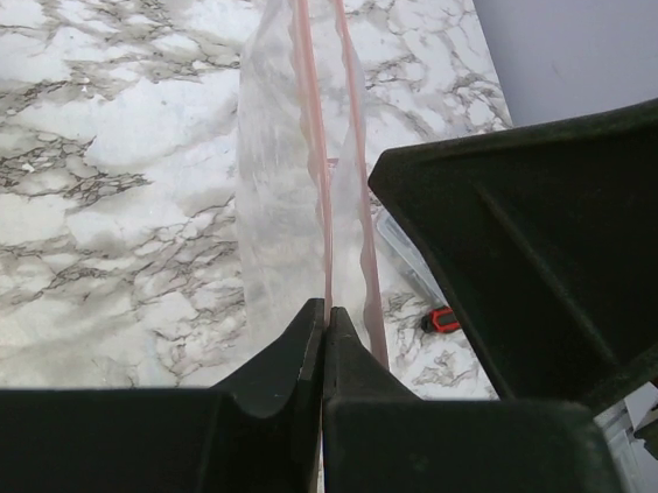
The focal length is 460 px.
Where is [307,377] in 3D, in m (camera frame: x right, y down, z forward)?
(-0.004, 0.025, 0.087)

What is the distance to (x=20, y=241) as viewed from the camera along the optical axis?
356mm

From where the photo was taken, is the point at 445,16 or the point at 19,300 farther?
the point at 445,16

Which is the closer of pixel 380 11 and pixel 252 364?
pixel 252 364

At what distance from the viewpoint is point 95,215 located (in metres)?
0.387

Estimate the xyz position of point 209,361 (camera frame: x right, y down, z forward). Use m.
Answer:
(-0.106, 0.102, 0.404)

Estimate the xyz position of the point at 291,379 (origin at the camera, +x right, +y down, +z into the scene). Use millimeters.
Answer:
(-7, 25, 85)

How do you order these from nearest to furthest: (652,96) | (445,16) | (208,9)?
(208,9) < (652,96) < (445,16)

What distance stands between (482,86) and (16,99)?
59.4 centimetres

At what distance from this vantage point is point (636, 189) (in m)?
0.077

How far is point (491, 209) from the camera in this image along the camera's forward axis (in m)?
0.099

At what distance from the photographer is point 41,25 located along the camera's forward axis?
40.2cm

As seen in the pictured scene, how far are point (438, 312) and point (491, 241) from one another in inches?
17.44

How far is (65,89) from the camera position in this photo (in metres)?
0.399

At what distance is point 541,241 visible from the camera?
9.2cm

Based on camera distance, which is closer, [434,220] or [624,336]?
[624,336]

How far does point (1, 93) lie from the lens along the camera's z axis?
1.229 feet

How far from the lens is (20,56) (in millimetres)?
388

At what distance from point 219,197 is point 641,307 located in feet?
1.324

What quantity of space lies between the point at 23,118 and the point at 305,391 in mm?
405

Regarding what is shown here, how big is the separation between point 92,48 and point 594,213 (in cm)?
45.9

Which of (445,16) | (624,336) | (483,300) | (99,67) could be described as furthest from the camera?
(445,16)

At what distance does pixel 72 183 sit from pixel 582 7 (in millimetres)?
674
